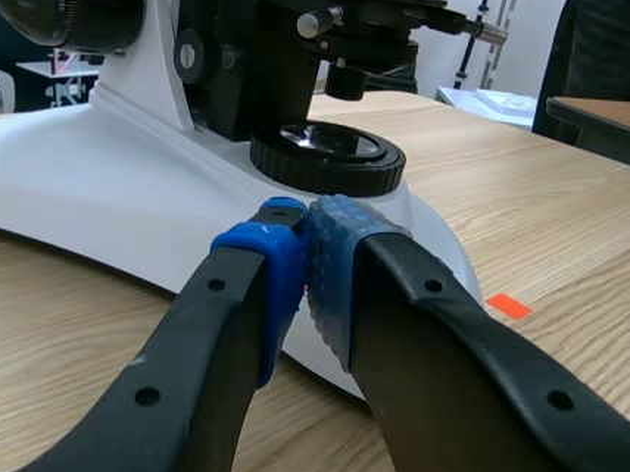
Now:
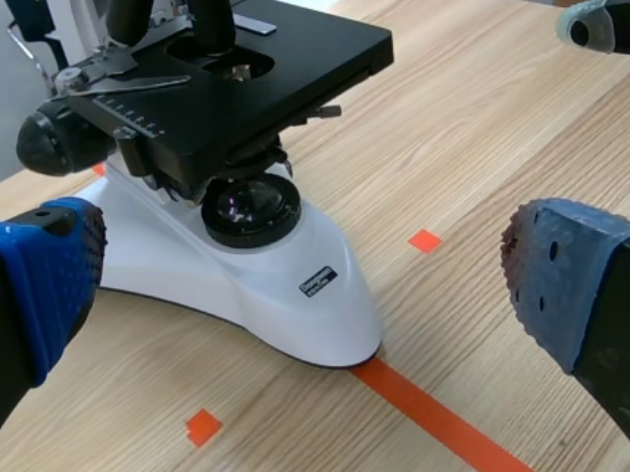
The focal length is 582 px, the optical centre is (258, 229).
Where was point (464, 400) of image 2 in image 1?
out of view
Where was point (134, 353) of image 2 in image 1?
[61, 342]
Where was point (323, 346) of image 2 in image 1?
hidden
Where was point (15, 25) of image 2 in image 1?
out of view
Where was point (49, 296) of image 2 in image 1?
on the gripper
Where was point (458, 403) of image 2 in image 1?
out of view
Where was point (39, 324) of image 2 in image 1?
on the gripper
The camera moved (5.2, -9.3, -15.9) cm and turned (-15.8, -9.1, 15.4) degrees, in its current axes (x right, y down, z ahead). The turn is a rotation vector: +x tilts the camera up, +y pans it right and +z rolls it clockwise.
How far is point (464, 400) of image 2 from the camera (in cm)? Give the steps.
Match in image 1: out of view, so can't triangulate
Estimated depth ≈ 34.0 cm
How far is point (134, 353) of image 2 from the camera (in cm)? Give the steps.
Match in image 1: (61, 342)
Lens distortion: small
With the camera's turn undone = (61, 342) rotated by (15.8, 9.1, -15.4) degrees = (176, 214)
Parallax in y = 214 − 353 = -139 px
Pixels from centre = 214 − 229 = -15 px
Depth = (focal length × move down − pixels from centre × move ahead) ÷ parallax = (582 × (-9.3) − (-15) × (-15.9)) ÷ (-139) = (-5412.6 − 238.5) ÷ (-139) = -5651.1 ÷ (-139) = 40.7 cm
